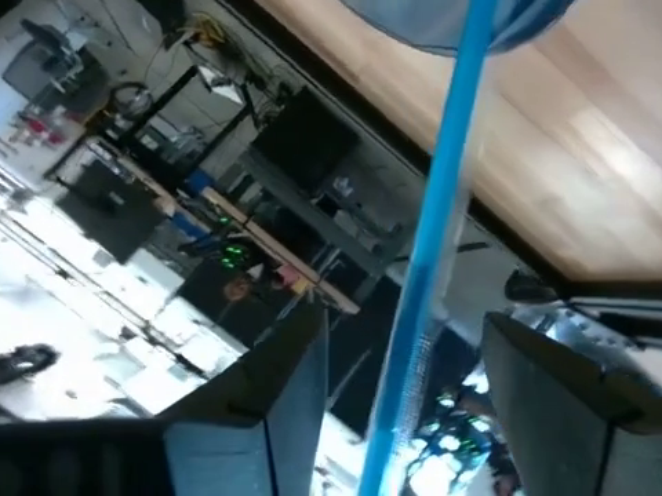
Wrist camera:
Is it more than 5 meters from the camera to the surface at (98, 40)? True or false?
false
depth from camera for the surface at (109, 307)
approx. 4.04 meters
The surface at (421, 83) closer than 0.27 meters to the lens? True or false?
false
